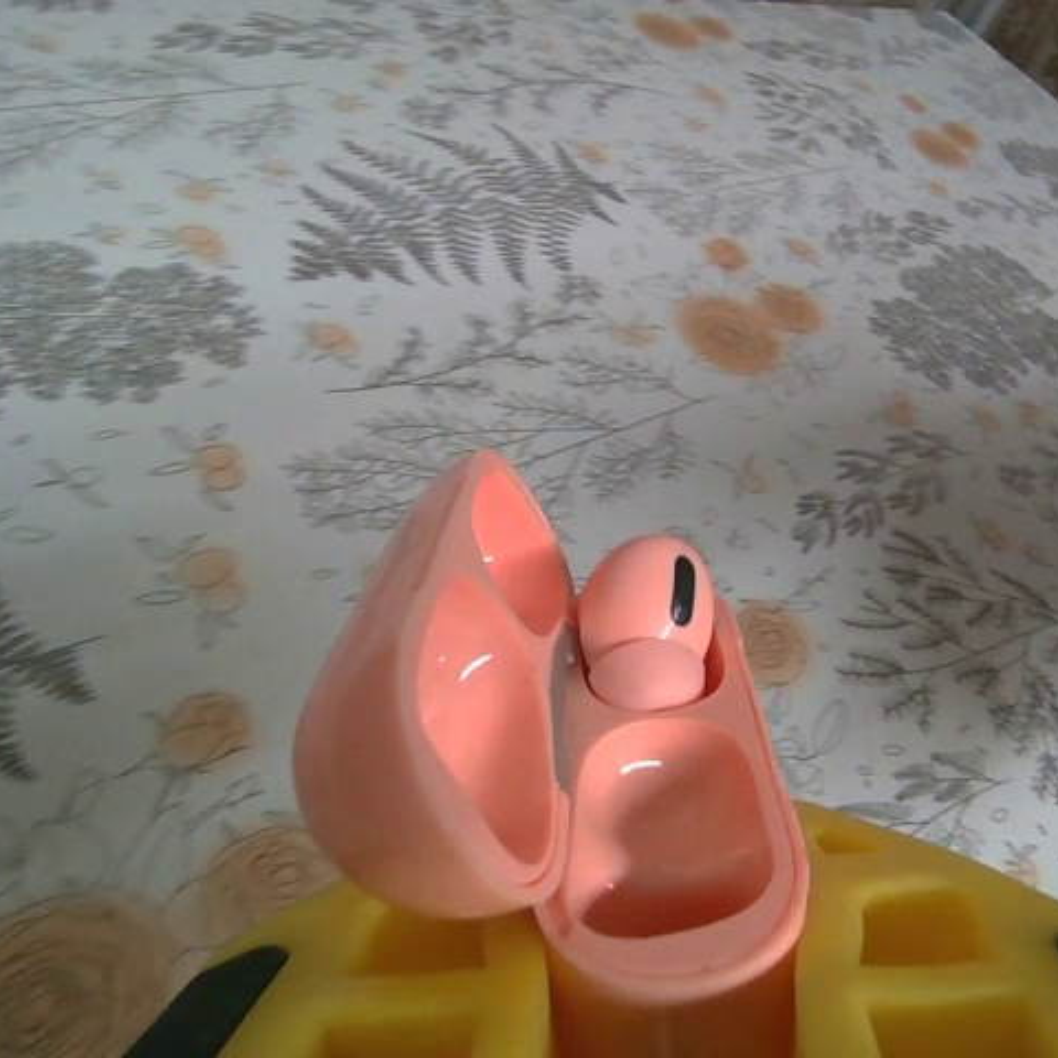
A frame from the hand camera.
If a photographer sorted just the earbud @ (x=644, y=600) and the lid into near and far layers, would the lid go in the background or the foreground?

The foreground.

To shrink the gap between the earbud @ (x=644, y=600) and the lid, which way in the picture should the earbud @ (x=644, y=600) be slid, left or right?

Left.

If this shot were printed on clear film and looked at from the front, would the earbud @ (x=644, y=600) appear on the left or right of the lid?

Right.

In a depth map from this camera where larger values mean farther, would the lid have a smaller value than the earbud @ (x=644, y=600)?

Yes.

